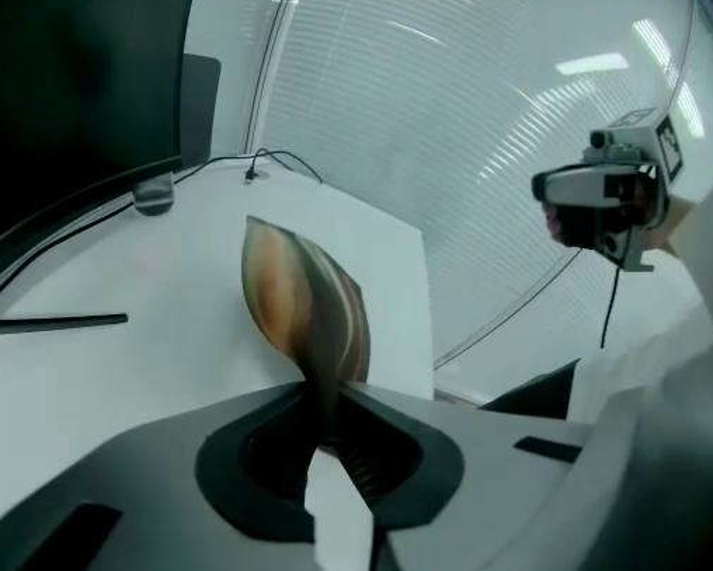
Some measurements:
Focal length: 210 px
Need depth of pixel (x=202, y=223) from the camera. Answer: ~26.6 cm
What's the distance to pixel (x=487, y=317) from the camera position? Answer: ~80.4 cm
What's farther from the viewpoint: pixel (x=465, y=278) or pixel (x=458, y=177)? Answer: Pixel (x=465, y=278)
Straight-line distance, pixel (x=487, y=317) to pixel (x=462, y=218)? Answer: ~44.2 cm
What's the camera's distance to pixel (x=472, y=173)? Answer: ~51.3 cm
